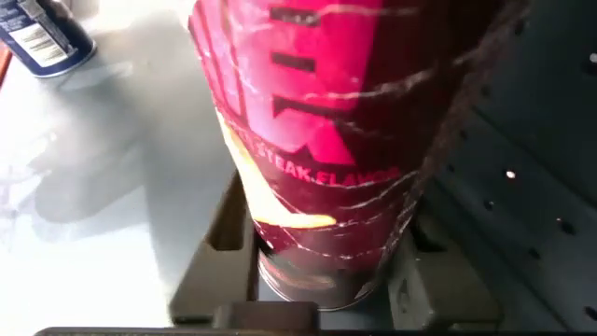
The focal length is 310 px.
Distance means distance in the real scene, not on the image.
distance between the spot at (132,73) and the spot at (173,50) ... 4.2 cm
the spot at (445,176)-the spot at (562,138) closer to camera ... the spot at (562,138)
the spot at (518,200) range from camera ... 11.7 cm
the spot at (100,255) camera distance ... 17.5 cm
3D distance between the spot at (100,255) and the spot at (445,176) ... 19.6 cm
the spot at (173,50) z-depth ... 28.9 cm
